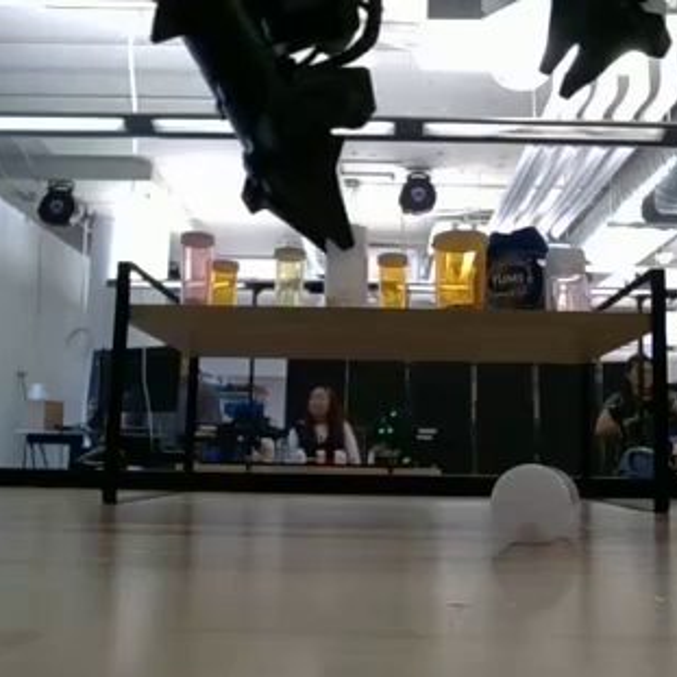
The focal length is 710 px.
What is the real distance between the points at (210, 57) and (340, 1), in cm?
11.7
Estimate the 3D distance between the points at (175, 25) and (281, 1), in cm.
8.1
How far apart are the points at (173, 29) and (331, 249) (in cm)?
19.8
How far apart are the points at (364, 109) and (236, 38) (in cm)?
10.7
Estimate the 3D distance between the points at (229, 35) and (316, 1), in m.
0.080
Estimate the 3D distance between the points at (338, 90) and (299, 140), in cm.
5.1
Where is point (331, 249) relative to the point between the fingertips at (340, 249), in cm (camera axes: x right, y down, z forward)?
-0.8, -0.2, 1.1
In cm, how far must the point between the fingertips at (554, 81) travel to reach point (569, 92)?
1.9
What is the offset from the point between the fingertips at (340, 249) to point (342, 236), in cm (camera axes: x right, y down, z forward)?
0.3, -0.6, -1.8
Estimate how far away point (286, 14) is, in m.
0.534
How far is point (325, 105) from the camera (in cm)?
46.3
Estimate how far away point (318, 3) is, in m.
0.545
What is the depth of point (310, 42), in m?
0.563
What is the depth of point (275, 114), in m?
0.454
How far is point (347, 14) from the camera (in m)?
0.564
